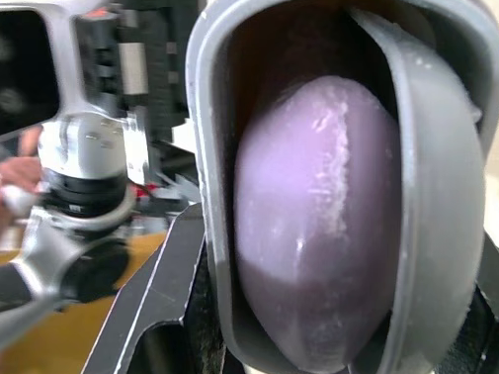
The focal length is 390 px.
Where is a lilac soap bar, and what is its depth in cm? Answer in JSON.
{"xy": [319, 188], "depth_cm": 5.2}
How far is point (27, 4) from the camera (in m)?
0.139
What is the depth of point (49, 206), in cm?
29.0
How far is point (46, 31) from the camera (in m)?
0.139
